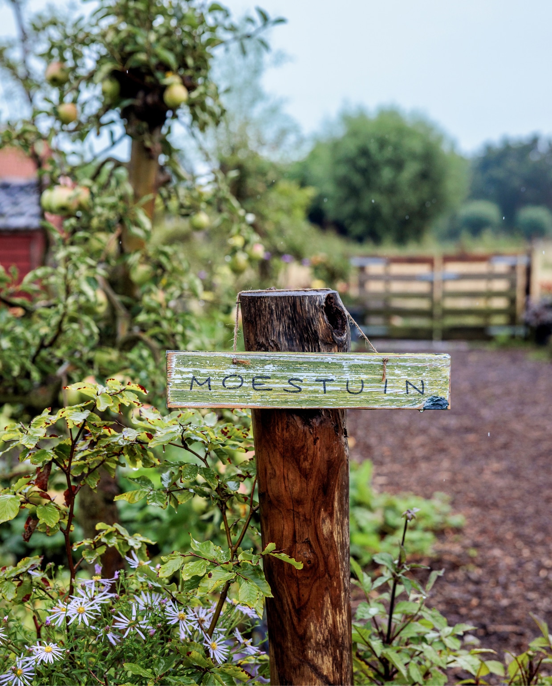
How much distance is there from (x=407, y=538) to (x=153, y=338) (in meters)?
1.65

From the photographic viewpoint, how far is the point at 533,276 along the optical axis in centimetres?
949

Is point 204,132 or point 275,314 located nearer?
point 275,314

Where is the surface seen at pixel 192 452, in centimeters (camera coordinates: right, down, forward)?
(-13, 17, 93)

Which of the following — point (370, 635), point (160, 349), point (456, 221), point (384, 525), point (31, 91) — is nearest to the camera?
point (370, 635)

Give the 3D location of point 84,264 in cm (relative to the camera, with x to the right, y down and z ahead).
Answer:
(-48, -20, 152)

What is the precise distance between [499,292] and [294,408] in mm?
9125

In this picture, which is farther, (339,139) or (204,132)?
(339,139)

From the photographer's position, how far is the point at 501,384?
6.29 meters

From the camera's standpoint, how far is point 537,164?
28469 millimetres

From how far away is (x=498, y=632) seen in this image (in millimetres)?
2123

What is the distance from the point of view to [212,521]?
1.90 metres

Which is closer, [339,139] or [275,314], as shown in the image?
[275,314]

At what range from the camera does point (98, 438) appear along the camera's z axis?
107 cm

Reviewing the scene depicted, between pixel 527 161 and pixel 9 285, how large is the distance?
30515 millimetres

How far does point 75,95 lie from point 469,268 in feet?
29.9

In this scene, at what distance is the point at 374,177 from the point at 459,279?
6845 millimetres

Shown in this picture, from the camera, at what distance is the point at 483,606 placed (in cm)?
231

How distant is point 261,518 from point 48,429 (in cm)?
126

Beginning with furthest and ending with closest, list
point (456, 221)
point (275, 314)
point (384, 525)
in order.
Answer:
point (456, 221) > point (384, 525) > point (275, 314)

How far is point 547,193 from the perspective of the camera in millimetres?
29875

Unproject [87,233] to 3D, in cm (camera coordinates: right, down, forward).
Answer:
(-49, -29, 157)

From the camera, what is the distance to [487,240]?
14.5 meters
